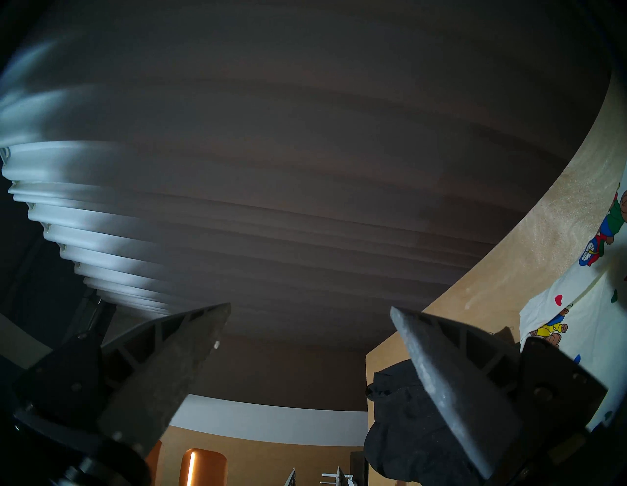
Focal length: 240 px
Depth-wise, of the surface at column 370, row 193 and the surface at column 406, row 276, the nearer is the surface at column 370, row 193.
The surface at column 381, row 21 appears at a camera distance of 47.3 cm.
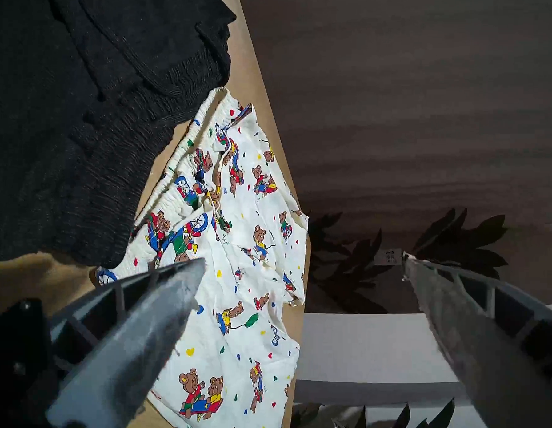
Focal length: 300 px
Depth-wise, of the black pants at column 31, row 70 and the surface at column 543, row 174, the nearer is the black pants at column 31, row 70.
The bear pants at column 240, row 304 appears at a camera distance of 38.2 cm.
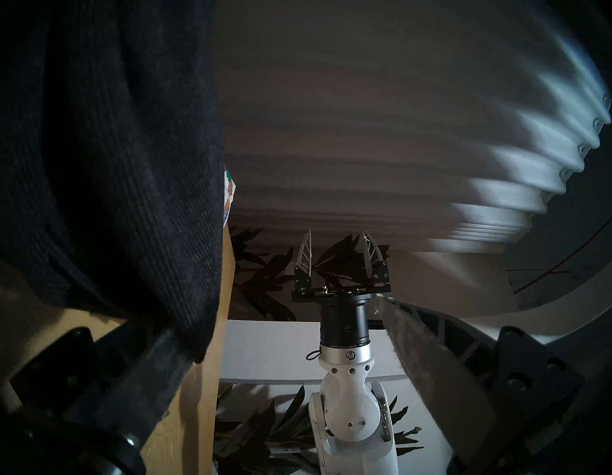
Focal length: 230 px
Depth-wise, of the surface at column 400, row 430 and the surface at column 251, row 443, the nearer is the surface at column 251, row 443.
The surface at column 329, row 33 appears at a camera distance of 65.5 cm.
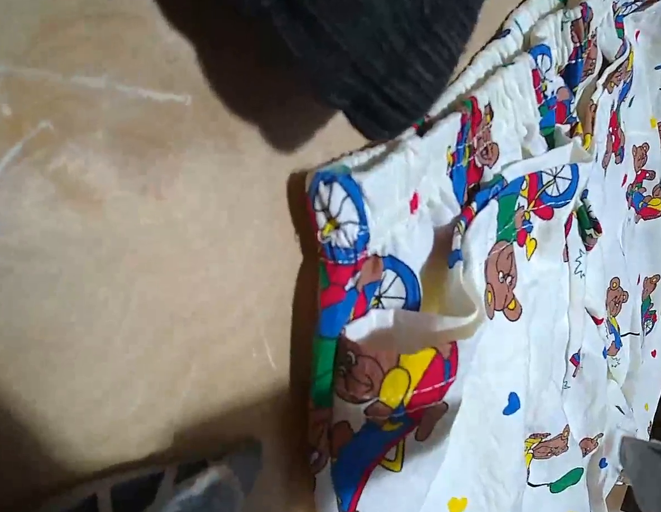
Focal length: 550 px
Depth-wise, of the surface at column 439, row 8 and the cream pants at column 518, row 379, the nearer is the surface at column 439, row 8.
The surface at column 231, row 10 appears at a camera distance of 10.4 cm.
